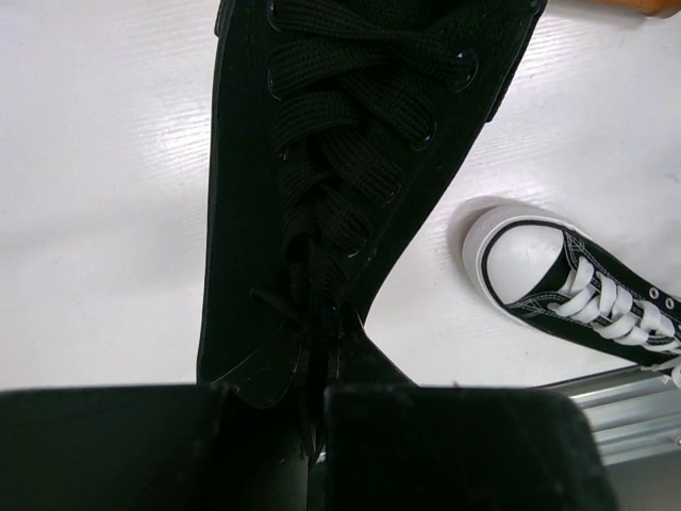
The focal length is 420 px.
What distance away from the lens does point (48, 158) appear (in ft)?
1.031

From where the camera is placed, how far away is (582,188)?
1.107 ft

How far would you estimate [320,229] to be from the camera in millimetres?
118

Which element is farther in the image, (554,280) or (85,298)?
(85,298)

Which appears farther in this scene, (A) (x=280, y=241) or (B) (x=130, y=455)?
(A) (x=280, y=241)

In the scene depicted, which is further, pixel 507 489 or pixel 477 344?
pixel 477 344

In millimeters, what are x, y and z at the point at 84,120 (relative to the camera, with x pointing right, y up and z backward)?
(-194, 105, -308)

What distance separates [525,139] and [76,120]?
0.343 metres

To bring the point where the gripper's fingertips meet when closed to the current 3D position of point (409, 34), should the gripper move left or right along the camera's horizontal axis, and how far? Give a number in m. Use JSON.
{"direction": "right", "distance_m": 0.021}

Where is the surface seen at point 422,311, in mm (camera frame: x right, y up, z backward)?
(69, -43, -361)

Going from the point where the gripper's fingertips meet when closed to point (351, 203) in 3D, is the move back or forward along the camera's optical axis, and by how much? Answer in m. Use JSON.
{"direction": "back", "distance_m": 0.036}

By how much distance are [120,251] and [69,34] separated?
15.9cm

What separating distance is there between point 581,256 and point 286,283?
0.840 feet

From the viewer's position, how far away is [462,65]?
10.0 cm

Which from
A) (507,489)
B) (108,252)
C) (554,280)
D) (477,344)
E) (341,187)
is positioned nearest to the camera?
(507,489)

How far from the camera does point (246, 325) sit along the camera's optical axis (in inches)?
6.05

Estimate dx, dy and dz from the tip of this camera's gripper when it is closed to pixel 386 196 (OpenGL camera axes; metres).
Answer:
(0.017, 0.034, 0.037)

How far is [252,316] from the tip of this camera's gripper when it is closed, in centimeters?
2.7

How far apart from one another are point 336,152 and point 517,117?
261mm

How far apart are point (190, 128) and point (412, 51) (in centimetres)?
25.4

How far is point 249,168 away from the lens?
0.415 feet

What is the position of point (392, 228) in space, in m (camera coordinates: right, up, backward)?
(0.014, 0.010, -0.120)

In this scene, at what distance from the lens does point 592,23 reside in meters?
0.302

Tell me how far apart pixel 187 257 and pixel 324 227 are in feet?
0.837

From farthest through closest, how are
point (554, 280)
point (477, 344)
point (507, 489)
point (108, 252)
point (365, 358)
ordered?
1. point (477, 344)
2. point (108, 252)
3. point (554, 280)
4. point (365, 358)
5. point (507, 489)

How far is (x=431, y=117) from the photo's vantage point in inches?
4.18

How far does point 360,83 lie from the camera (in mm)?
107
